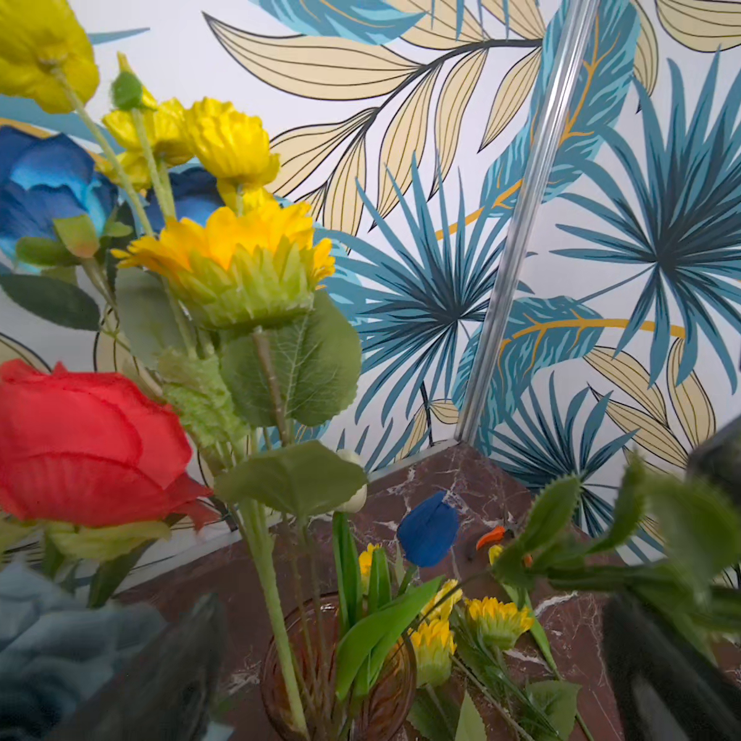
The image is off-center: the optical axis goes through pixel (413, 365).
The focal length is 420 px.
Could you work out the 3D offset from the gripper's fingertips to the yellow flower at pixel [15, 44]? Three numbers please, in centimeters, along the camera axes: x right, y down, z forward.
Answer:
(-18.2, -18.8, 9.2)
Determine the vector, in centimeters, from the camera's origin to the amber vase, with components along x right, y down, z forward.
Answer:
(-1.9, 20.7, 26.9)
